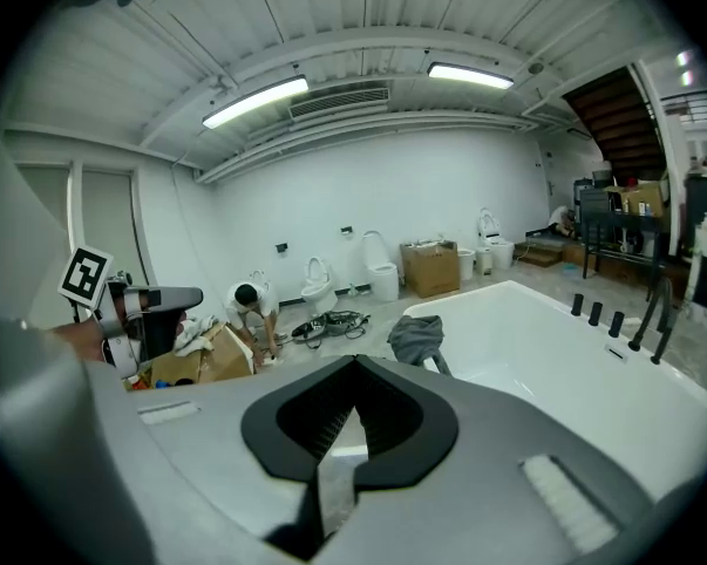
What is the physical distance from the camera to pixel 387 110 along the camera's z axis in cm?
184.6

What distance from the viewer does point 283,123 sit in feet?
5.851

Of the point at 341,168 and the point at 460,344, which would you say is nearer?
the point at 460,344

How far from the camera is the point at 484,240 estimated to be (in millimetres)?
2469

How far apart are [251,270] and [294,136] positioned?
2232 millimetres

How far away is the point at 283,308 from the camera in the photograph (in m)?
2.931

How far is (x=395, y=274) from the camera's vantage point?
2212 mm

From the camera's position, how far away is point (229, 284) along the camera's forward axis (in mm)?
2710

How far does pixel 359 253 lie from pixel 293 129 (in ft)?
6.646

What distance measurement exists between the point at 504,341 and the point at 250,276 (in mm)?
3175

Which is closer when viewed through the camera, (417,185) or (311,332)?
(311,332)

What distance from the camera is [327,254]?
2.795m

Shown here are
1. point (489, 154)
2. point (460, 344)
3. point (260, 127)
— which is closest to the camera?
point (460, 344)

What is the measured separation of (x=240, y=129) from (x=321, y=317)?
2.752 meters

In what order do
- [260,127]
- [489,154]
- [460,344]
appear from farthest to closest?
[489,154] > [260,127] > [460,344]

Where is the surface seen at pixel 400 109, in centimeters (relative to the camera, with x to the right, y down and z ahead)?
(71.1, -264.9, 195.6)

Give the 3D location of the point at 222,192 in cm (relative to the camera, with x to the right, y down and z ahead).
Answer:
(-233.1, -153.6, 248.6)

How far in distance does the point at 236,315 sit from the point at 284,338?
62.2 cm

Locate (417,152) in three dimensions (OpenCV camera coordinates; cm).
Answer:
(100.7, -202.0, 226.2)

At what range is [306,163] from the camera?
7.786 ft

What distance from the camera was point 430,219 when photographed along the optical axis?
2574 millimetres

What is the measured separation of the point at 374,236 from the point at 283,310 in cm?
191.9

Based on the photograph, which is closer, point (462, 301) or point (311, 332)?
point (462, 301)
